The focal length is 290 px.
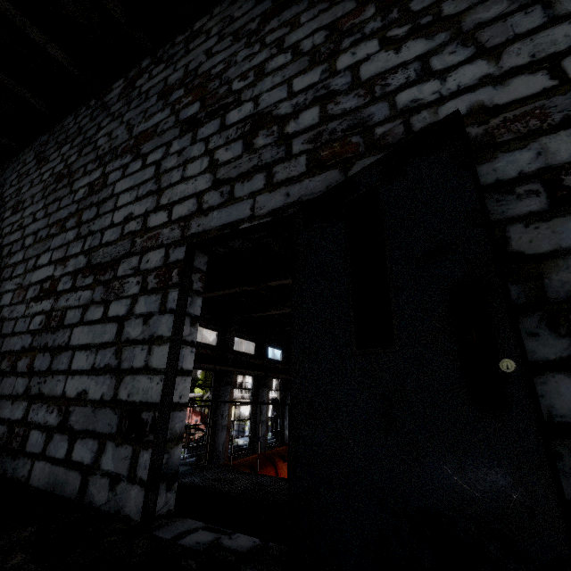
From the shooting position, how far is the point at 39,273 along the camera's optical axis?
13.5 feet

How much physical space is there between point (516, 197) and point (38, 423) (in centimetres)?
440

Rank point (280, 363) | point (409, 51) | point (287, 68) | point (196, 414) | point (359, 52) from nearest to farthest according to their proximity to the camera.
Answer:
point (409, 51) → point (359, 52) → point (287, 68) → point (280, 363) → point (196, 414)

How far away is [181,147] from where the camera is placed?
338 cm

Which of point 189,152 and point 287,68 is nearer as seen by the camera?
point 287,68

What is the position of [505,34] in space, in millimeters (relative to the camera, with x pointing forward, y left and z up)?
(1874, -1444, 1649)

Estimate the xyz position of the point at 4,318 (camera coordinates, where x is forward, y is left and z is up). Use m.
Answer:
(4.17, 4.11, -0.49)

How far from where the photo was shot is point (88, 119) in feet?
17.6

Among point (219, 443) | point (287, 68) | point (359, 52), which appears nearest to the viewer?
point (359, 52)

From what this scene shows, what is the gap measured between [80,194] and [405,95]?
4.59 metres

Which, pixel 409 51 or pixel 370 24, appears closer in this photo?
pixel 409 51

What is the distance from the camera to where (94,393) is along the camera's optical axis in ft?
8.66

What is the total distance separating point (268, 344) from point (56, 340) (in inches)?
806

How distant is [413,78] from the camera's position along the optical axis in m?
2.11

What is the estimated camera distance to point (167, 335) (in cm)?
244

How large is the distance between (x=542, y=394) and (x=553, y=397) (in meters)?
0.04

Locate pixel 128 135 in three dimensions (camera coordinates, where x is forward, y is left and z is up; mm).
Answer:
(4250, 2344, 2238)

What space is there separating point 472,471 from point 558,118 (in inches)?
73.2

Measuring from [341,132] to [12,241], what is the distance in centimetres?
605

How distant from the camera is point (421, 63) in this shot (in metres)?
2.12

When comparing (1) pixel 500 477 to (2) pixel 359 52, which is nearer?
(1) pixel 500 477

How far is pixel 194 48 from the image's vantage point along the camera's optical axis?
4160 mm

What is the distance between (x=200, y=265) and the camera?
2857 millimetres
